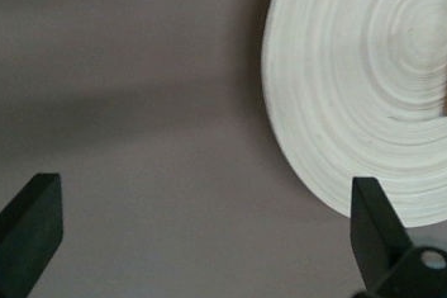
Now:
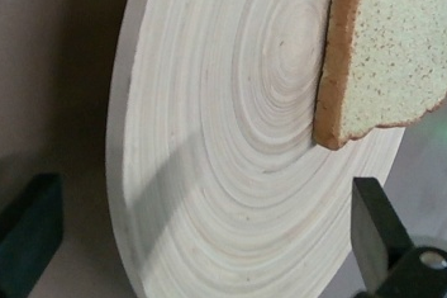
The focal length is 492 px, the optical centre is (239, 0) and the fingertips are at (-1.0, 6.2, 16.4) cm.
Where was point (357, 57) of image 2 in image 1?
out of view
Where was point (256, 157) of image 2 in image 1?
[383, 104]
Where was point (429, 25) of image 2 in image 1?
out of view
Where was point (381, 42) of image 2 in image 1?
out of view
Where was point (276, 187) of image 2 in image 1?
[401, 132]
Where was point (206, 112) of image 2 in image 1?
[337, 58]
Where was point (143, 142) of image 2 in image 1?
[282, 55]
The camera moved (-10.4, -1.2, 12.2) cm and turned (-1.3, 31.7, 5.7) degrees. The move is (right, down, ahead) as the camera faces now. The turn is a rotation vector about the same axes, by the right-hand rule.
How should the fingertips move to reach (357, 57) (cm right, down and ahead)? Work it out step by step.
In image 1: out of view, so can't triangulate
Depth ≈ 28.8 cm
Right of the camera = (x - centre x) * depth / focal length = (357 - 239) * 28.8 / 492 = 6.9 cm
Down from the camera = (y - centre y) * depth / focal length = (57 - 0) * 28.8 / 492 = 3.3 cm
From the fingertips = (right, down, depth) - fingertips = (6.9, 3.3, 28.8) - (-1.0, 6.2, 16.4) = (7.9, -2.9, 12.4) cm
Between the fingers? no
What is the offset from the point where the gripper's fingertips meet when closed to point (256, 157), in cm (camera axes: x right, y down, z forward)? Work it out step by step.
In image 1: (383, 104)
Lens distortion: small
With the camera's turn undone = (383, 104) rotated by (1.3, -31.7, -5.7) degrees = (113, 90)
Disparity in x = 113 - 256 = -143 px
Pixels from centre = 113 - 239 = -126 px
Depth = (focal length * move right - pixels from centre * move ahead) / disparity = (492 * (-10.4) - (-126) * 12.2) / (-143) = (-5116.8 - (-1537.2)) / (-143) = -3579.6 / (-143) = 25.0 cm
Right of the camera = (x - centre x) * depth / focal length = (256 - 239) * 25.0 / 492 = 0.9 cm
Down from the camera = (y - centre y) * depth / focal length = (157 - 0) * 25.0 / 492 = 8.0 cm
From the fingertips = (right, down, depth) - fingertips = (0.9, 8.0, 25.0) - (-1.0, 6.2, 16.4) = (1.9, 1.8, 8.6) cm
Between the fingers? no
